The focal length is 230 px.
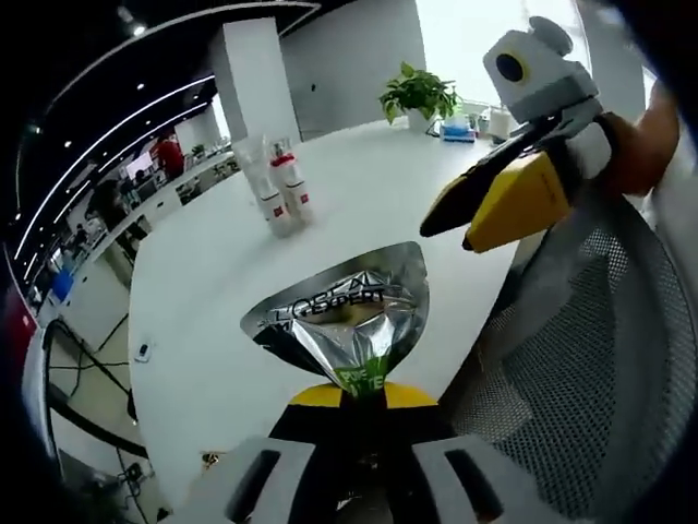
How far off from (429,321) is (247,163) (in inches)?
14.01

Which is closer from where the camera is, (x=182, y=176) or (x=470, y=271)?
(x=470, y=271)

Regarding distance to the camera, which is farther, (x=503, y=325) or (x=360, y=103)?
(x=360, y=103)

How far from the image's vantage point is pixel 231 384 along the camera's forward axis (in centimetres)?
20.4

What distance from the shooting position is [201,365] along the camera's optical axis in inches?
8.86

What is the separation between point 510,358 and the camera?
6.83 inches

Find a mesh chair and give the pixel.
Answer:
(589, 361)

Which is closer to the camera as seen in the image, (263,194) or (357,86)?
(263,194)

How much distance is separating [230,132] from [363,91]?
180.0 cm

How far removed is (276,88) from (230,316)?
9.712 ft

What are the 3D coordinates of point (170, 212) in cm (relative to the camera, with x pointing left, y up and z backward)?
(179.5, 61.1, -158.1)

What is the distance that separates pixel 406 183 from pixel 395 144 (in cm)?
42.6

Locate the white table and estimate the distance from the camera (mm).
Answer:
(218, 328), 265 mm

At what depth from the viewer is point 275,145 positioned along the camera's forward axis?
33.5cm

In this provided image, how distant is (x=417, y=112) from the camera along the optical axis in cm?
86.5

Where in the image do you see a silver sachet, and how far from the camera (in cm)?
(349, 317), 10.3 cm

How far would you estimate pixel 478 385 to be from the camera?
6.74 inches

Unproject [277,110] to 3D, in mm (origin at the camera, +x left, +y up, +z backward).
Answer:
(993, 2008, -2134)

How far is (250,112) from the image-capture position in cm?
191.4

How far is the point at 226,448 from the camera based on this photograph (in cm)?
15.1
